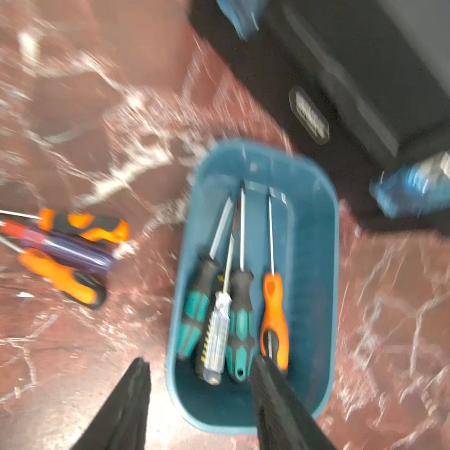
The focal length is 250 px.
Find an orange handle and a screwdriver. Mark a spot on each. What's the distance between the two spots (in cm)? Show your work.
Orange handle: at (70, 280), depth ≈ 23.0 cm
Screwdriver: at (275, 332), depth ≈ 27.3 cm
Gap across the image ≈ 20.9 cm
Depth gap = 27.3 − 23.0 = 4.3 cm
Total distance = √(gap across the image² + depth gap²) = √(20.9² + 4.3²) = 21.3 cm
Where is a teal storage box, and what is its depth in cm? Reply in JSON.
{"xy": [217, 408], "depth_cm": 23.0}
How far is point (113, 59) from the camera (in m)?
0.30
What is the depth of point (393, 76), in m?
0.22
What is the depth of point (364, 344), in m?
0.34
